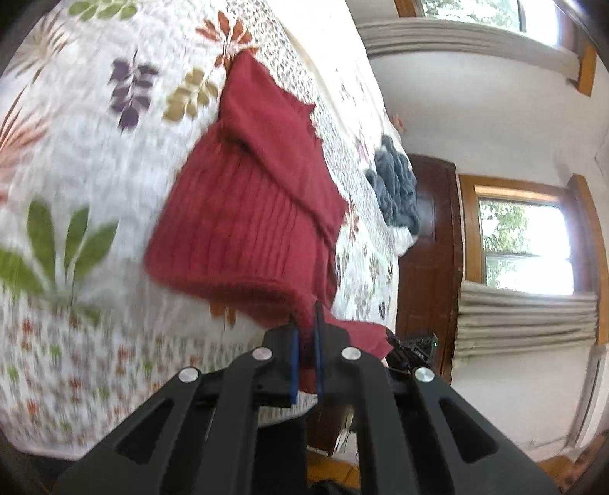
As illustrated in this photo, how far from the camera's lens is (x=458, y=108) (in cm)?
155.6

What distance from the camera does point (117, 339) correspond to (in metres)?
0.150

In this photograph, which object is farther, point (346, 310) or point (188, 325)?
point (346, 310)

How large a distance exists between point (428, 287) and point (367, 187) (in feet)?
3.024

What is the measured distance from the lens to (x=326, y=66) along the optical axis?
0.627m

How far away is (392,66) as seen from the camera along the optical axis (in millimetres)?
1398

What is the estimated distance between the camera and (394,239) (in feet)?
4.114

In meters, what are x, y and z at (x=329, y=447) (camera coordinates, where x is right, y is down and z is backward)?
(0.146, 1.160, -1.008)

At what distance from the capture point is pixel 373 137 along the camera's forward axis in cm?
108.9

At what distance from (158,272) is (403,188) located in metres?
1.324

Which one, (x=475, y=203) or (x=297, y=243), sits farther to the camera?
(x=475, y=203)

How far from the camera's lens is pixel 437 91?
1482mm

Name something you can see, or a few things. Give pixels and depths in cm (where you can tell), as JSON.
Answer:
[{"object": "white quilt", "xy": [92, 160]}, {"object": "dark wooden door", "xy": [431, 245], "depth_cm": 151.3}, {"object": "red knitted sweater", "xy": [242, 214], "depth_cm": 29.7}, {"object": "window", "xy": [524, 245]}]

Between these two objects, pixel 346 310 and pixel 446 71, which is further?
pixel 446 71

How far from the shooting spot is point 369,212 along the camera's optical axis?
36.73 inches

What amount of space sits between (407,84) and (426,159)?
0.696m

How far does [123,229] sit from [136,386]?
0.151 meters

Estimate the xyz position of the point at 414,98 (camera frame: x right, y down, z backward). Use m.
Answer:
(0.983, -1.344, -1.651)
